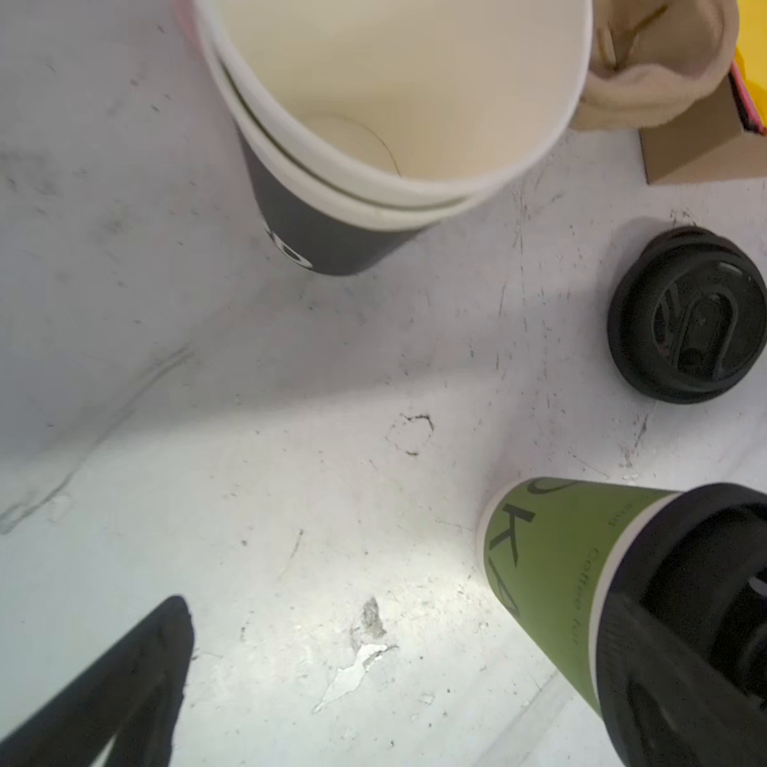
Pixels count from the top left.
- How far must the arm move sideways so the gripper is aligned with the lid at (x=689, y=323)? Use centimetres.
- Close to 15.7 cm right.
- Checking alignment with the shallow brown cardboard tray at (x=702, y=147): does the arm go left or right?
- Going by the photo, right.
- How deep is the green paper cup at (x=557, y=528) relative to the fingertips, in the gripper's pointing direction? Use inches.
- Looks like 2.3 in.
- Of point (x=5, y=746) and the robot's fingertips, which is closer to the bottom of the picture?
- Point (x=5, y=746) is nearer the bottom of the picture than the robot's fingertips.
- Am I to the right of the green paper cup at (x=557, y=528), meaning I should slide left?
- no
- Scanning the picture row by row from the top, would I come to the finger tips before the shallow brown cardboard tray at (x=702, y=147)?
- No.
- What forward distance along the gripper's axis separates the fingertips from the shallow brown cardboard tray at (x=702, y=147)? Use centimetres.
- The shallow brown cardboard tray at (x=702, y=147) is 20.0 cm ahead.
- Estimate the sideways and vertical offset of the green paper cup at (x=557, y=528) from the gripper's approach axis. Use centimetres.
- In the end effector's frame, pointing the fingers straight at the green paper cup at (x=557, y=528) calls for a shift of 5.8 cm right and 3.4 cm down.
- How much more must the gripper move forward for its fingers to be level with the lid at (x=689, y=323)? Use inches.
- 6.4 in.
